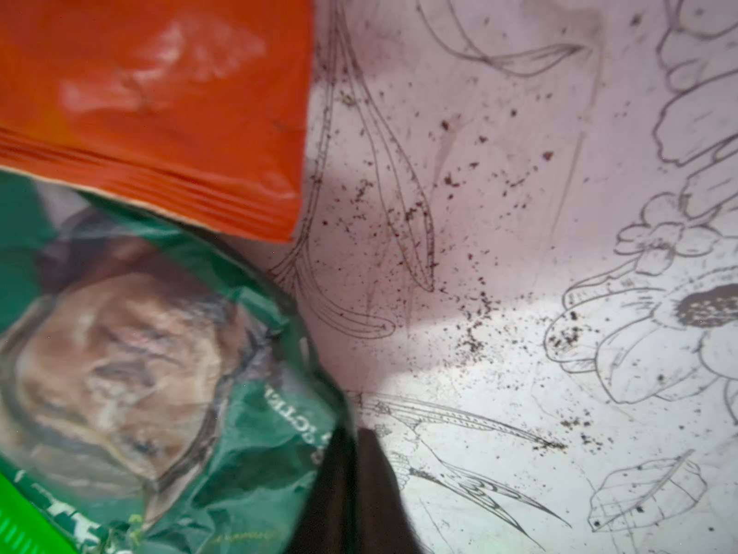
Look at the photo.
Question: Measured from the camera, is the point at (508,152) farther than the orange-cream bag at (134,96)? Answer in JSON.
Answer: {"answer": true}

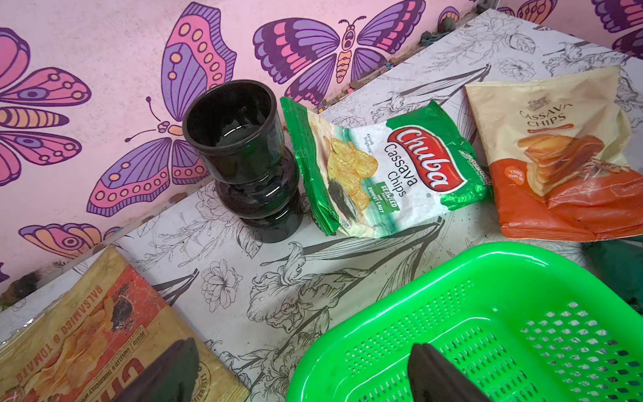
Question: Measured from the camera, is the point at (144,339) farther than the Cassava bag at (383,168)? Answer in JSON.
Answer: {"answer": false}

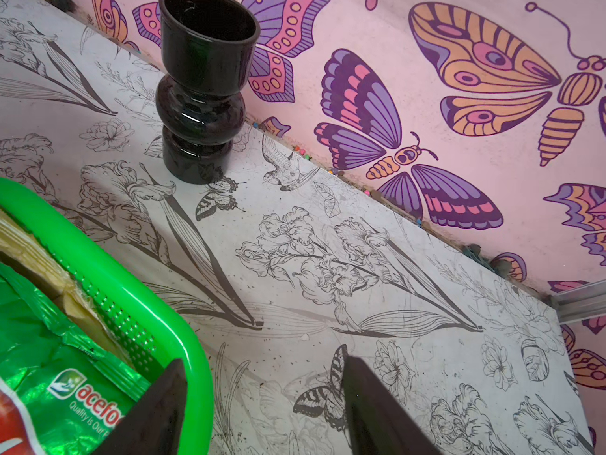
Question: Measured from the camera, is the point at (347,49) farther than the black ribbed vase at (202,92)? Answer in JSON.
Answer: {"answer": true}

